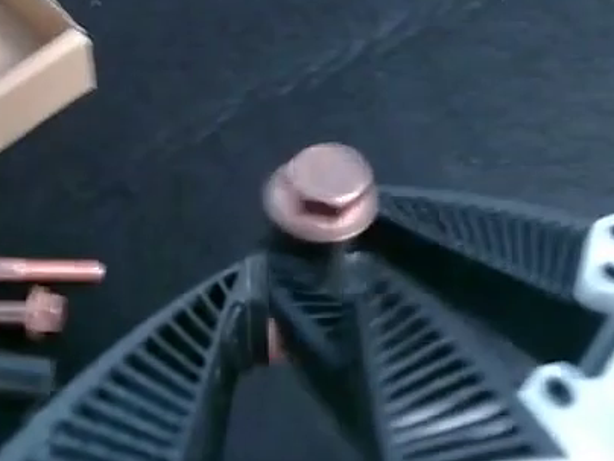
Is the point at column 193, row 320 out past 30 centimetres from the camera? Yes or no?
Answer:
no
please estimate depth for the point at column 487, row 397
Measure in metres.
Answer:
0.090
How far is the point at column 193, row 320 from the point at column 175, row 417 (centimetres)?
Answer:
2.3
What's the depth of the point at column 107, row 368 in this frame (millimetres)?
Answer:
100
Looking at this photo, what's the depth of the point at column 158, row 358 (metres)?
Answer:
0.106
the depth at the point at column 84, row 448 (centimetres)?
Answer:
8.6
